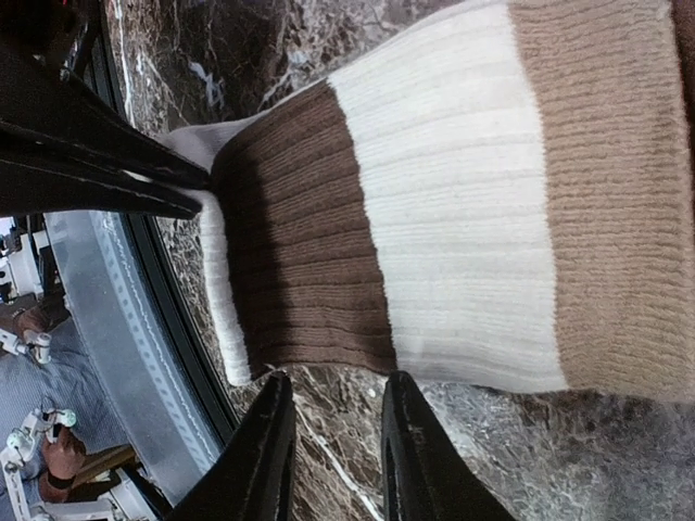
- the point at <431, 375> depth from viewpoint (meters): 0.087
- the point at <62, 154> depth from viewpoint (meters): 0.072
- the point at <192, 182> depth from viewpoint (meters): 0.099
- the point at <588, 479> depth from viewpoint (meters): 0.073
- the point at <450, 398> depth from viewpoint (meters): 0.096
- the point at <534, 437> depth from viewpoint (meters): 0.082
